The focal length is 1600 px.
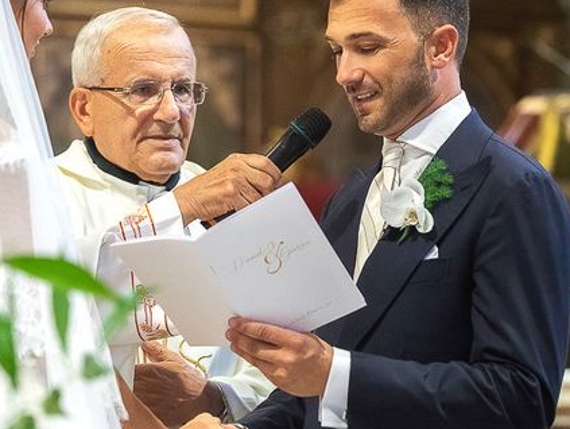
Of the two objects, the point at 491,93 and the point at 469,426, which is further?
the point at 491,93

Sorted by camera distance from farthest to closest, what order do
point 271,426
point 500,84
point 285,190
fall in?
point 500,84 → point 271,426 → point 285,190

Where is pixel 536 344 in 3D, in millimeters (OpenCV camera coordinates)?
(443, 229, 2829)

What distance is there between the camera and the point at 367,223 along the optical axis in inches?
126

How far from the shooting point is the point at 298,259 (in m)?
2.77

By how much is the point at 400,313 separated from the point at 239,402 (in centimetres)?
70

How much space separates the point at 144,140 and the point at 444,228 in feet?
2.94

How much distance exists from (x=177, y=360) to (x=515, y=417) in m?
0.98

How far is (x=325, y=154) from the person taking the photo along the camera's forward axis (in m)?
11.7

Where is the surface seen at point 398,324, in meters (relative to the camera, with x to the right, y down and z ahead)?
(0.21, 0.20, 2.97)

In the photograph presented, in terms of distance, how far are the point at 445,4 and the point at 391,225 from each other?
0.46 metres

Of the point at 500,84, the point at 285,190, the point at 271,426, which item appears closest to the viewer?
the point at 285,190

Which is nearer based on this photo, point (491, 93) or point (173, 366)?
point (173, 366)

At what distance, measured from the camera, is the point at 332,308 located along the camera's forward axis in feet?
9.21

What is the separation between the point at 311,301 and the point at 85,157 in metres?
1.08

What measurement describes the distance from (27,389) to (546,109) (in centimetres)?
691

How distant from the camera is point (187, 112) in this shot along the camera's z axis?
3.59m

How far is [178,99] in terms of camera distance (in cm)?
358

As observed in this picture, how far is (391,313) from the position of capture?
2984 mm

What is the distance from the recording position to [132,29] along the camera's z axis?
142 inches

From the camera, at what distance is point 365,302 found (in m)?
2.93

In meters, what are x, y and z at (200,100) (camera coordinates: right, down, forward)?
(-0.19, -0.26, 3.62)
